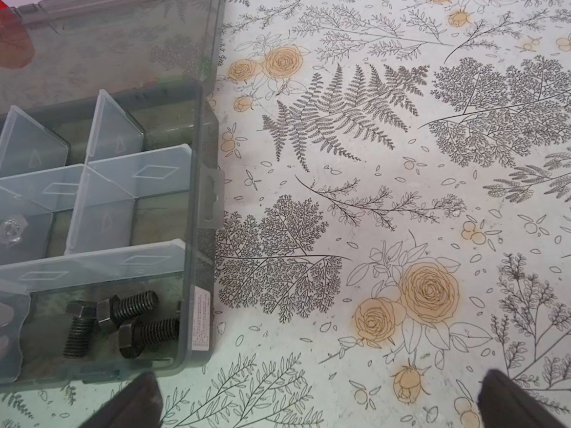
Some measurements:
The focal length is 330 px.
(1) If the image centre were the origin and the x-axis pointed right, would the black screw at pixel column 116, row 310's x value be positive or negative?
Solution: negative
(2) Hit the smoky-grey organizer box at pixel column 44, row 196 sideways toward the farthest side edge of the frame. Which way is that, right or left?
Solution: right
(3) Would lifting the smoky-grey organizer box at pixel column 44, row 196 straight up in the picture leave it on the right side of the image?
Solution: no
